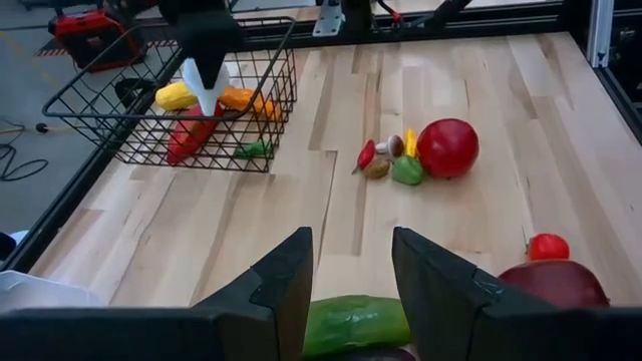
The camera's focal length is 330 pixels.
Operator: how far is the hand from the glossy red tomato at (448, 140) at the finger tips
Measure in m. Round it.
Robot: ~0.29 meters
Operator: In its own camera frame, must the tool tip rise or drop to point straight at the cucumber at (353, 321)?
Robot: Down
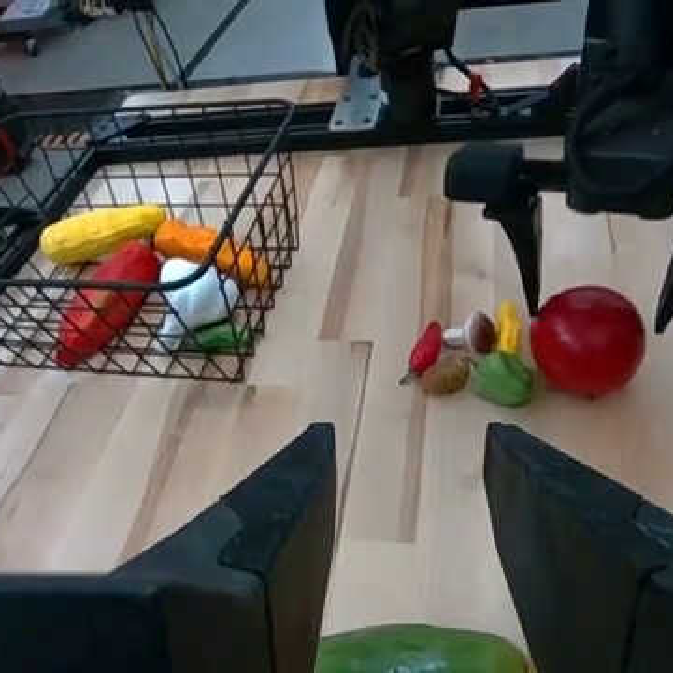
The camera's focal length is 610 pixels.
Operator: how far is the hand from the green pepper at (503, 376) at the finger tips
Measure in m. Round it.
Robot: ~0.28 meters
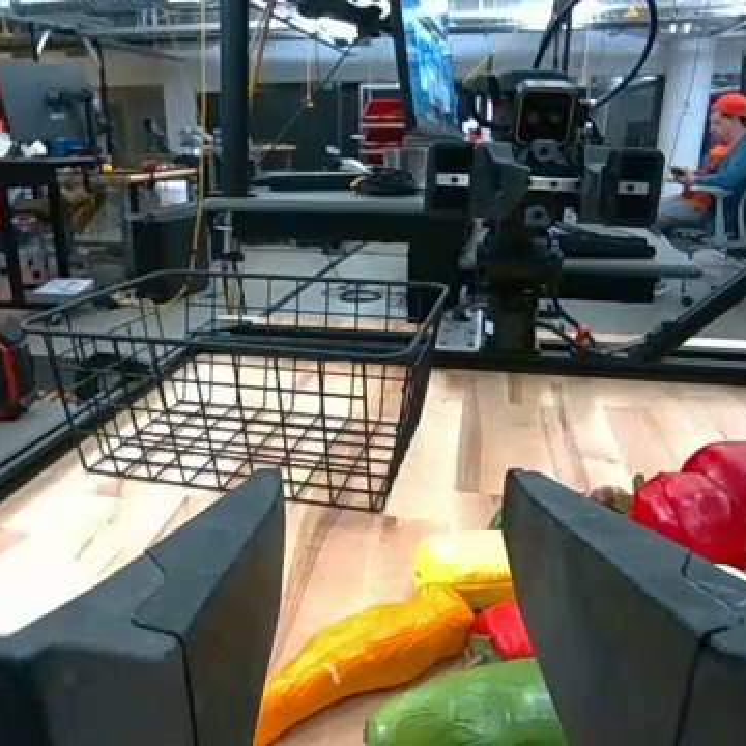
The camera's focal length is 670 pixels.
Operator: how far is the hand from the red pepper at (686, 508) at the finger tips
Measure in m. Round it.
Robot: ~0.30 meters
